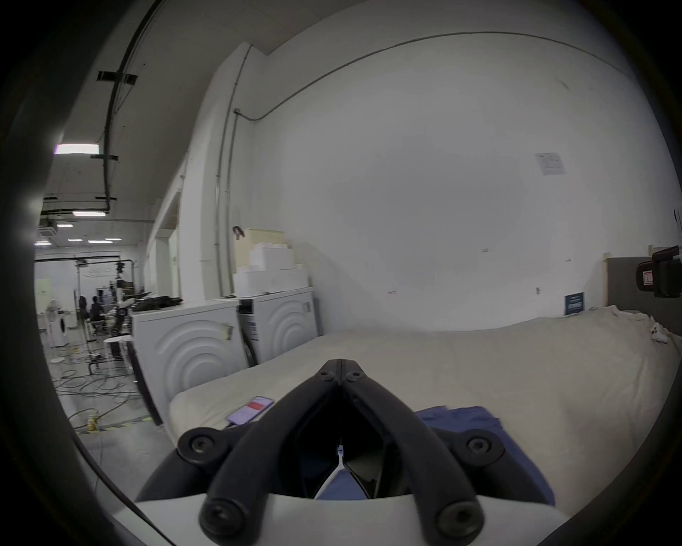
- What's the depth to the spot at pixel x=451, y=284 (mm)? Roughly is fine.
- Around 1118 mm.
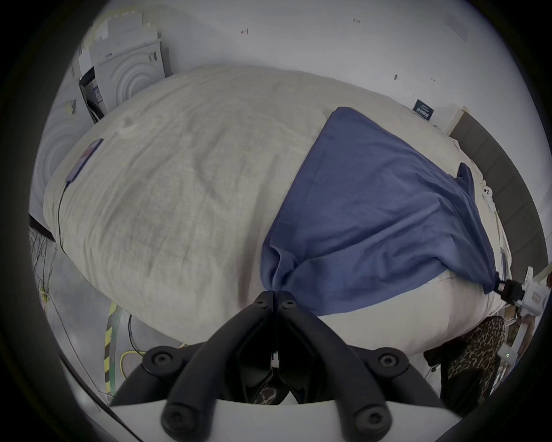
- What's the depth to the spot at pixel x=173, y=194 (mm)? Roughly is fine.
- Around 180 mm.
